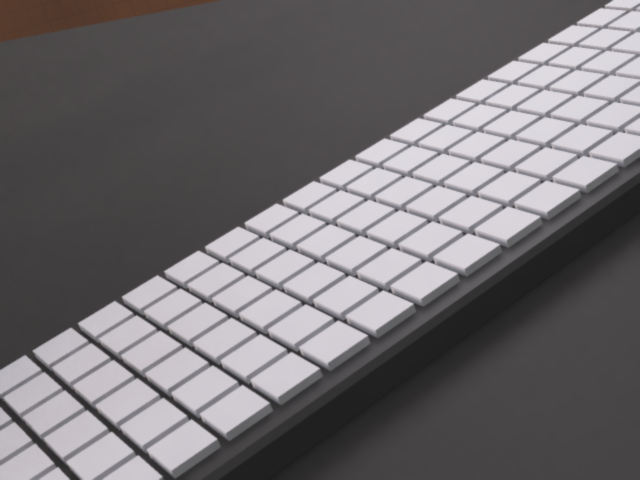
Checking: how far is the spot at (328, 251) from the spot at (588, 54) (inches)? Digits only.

6.3

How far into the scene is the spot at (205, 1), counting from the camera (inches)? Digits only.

124.0

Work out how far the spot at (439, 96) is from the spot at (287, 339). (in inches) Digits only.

8.6

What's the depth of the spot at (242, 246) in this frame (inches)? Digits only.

17.0

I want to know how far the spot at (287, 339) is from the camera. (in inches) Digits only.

14.4

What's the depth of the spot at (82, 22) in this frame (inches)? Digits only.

127.5

